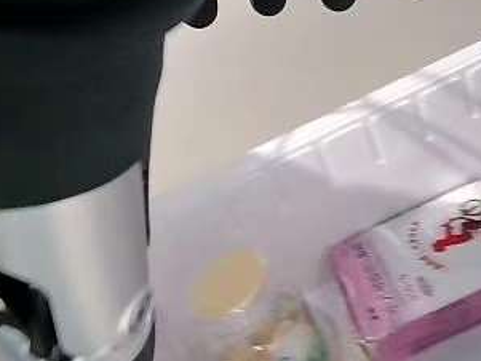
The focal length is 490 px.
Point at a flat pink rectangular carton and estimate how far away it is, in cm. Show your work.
Location: (445, 270)
Opposite edges: (412, 208), (469, 329)
Apparent size = √((469 - 412)² + (329 - 208)²) = 134 px
Real size ≈ 7.6 cm
Depth = focal length · real size / apparent size = 490 · 7.6 / 134 = 27.8 cm
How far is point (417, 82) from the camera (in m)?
0.29
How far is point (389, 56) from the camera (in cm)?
58.6
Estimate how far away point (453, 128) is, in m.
0.30
